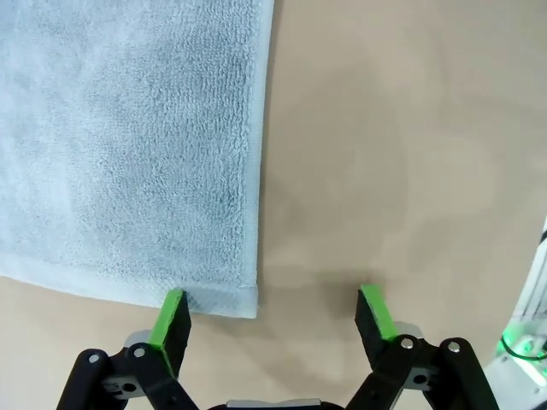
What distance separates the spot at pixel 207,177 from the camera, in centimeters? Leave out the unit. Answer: 13.0
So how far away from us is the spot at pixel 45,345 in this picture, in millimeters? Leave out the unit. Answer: 164
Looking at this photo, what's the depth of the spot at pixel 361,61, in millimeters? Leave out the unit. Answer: 116
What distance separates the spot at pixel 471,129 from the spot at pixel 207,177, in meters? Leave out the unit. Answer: 0.124
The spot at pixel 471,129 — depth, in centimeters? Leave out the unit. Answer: 12.3
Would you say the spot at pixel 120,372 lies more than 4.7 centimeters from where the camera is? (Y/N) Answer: Y
